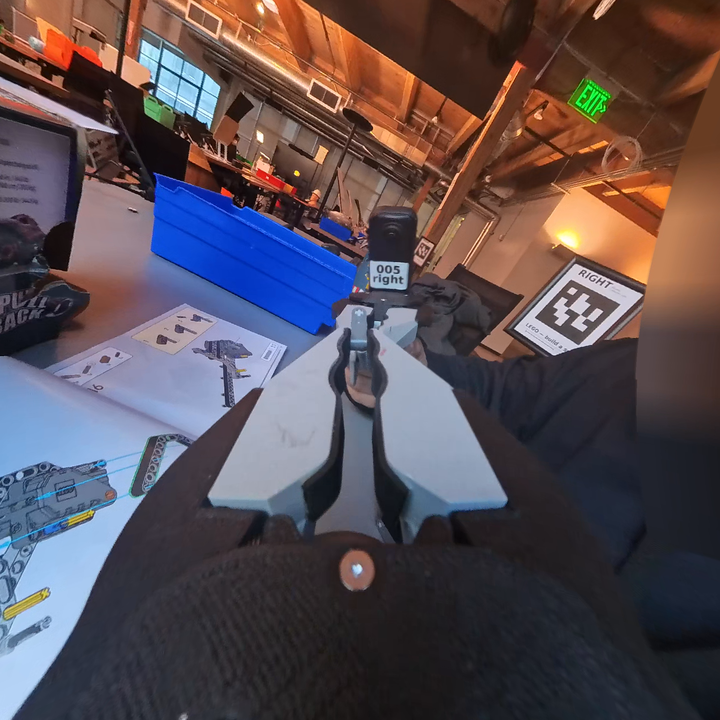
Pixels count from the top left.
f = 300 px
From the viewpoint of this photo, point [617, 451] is 264 millimeters away.
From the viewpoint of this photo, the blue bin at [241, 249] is 419 millimeters away.
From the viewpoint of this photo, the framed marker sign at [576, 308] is 901 millimeters away.
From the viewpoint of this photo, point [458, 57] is 3071 millimeters away.
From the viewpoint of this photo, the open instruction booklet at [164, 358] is 258 millimeters away.
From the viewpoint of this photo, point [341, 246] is 2669 millimeters away.
